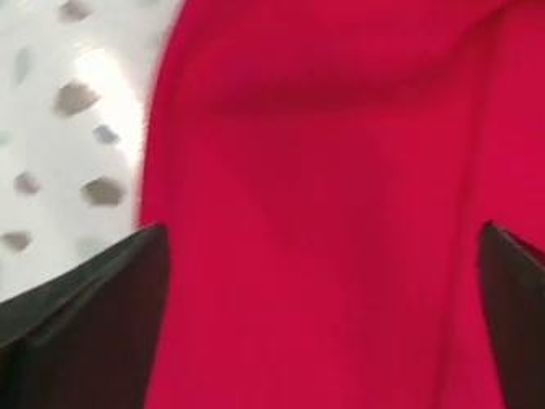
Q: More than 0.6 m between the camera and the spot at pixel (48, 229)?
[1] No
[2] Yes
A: 1
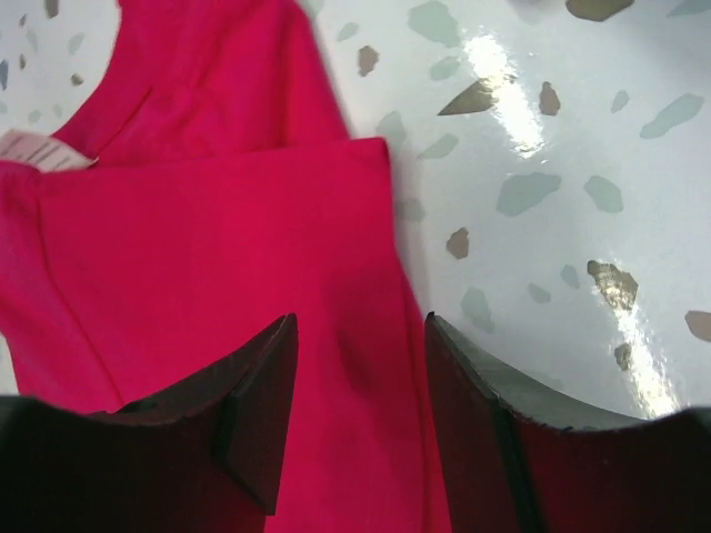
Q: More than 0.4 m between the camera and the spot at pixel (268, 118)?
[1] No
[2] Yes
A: 1
